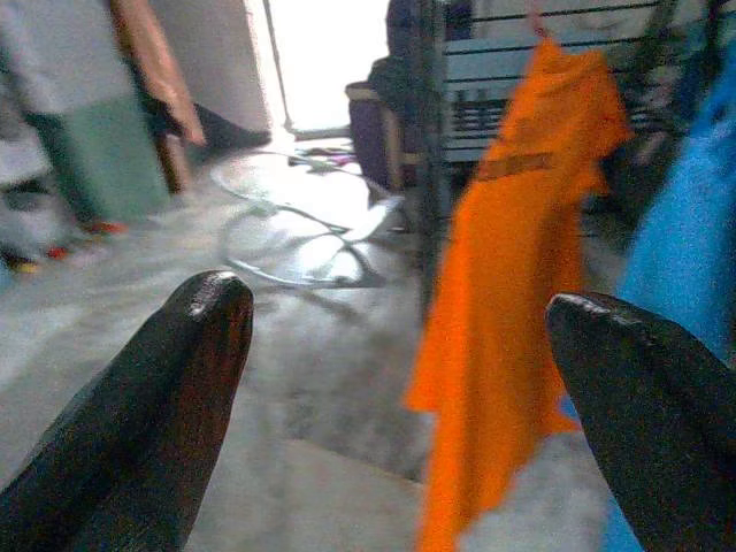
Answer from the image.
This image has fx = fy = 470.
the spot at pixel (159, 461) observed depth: 6 cm.
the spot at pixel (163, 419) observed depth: 6 cm.
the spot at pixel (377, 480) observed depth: 92 cm.
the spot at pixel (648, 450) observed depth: 7 cm.
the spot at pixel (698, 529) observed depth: 6 cm.
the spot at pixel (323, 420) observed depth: 105 cm.
